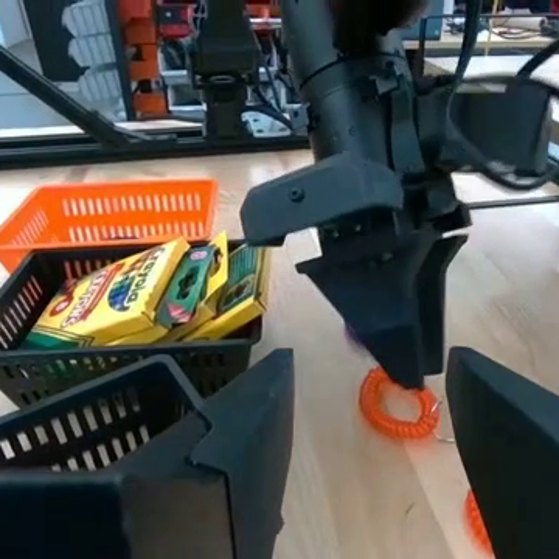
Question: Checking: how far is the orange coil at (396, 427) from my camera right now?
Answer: 27.7 centimeters

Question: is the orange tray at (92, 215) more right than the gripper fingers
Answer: no

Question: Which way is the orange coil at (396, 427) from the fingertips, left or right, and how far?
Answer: 3.1 centimeters to the right

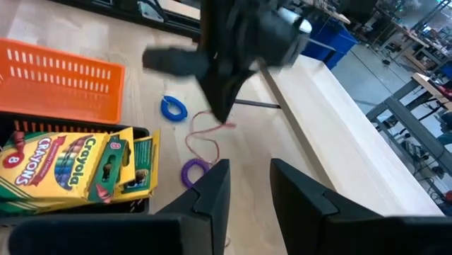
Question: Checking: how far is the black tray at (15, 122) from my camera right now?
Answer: 23.5 centimeters

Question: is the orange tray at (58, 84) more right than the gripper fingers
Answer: no

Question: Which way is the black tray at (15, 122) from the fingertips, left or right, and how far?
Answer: 23.2 centimeters to the left

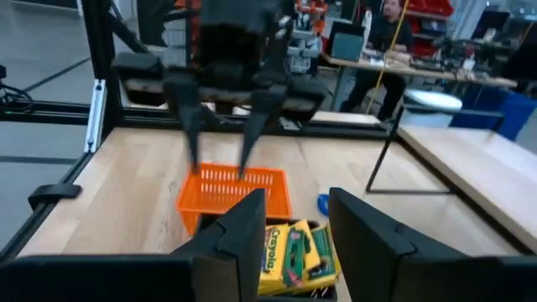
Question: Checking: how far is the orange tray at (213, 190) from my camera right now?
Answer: 45.3 centimeters

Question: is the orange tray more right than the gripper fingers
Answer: no

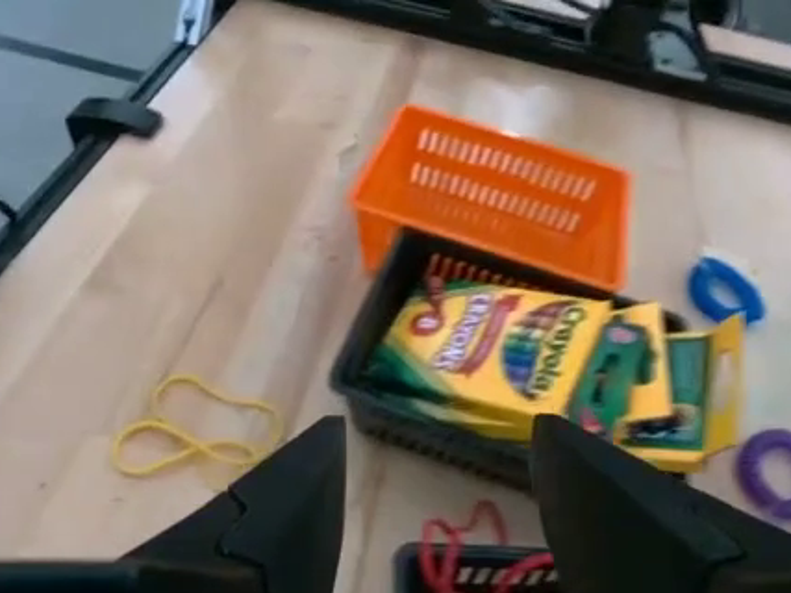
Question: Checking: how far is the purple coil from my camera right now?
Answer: 32.7 centimeters

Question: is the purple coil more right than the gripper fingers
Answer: yes

